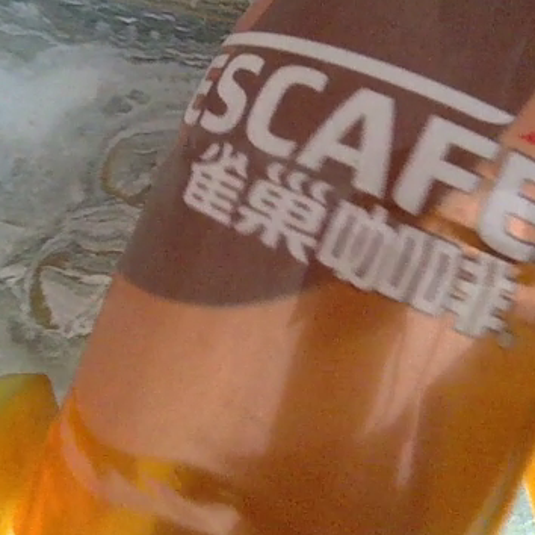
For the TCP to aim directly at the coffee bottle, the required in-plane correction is 10 millimeters right and 46 millimeters up.
